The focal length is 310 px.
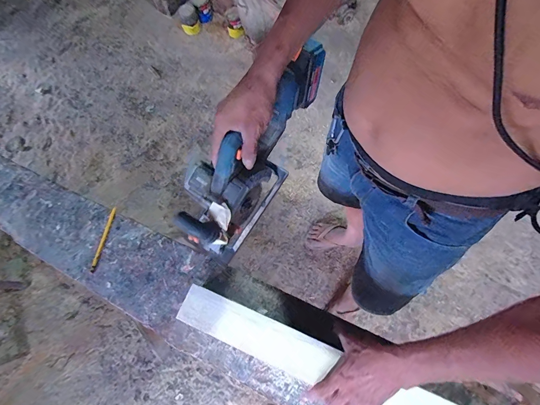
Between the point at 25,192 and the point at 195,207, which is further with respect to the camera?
the point at 195,207

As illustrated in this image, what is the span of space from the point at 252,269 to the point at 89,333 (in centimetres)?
73.2

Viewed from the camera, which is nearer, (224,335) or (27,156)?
(224,335)

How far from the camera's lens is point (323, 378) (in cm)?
57.3

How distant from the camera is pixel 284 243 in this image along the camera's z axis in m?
1.406

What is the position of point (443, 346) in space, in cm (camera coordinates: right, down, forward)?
(22.9, 19.0, 40.9)

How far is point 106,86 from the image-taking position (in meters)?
1.716

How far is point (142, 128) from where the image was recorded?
1650mm

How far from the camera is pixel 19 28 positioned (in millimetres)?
1895

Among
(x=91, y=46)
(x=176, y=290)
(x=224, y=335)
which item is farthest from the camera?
(x=91, y=46)

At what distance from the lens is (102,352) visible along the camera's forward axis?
1.278 m

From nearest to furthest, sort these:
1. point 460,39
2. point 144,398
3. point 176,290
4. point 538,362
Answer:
1. point 460,39
2. point 538,362
3. point 176,290
4. point 144,398

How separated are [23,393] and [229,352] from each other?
115.4cm

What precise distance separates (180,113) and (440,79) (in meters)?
1.536

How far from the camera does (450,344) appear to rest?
1.323 ft

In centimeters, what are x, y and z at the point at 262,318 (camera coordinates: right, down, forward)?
(-1.6, 23.5, 62.9)

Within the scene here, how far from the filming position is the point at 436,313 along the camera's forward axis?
4.187ft

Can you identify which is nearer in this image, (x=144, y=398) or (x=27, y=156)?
(x=144, y=398)

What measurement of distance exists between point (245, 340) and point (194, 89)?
4.786ft

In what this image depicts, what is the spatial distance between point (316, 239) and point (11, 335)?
1360mm

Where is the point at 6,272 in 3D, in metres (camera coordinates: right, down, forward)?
(-1.162, 0.309, 1.367)

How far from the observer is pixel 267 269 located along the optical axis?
4.463 ft

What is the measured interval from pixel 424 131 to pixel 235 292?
0.519m
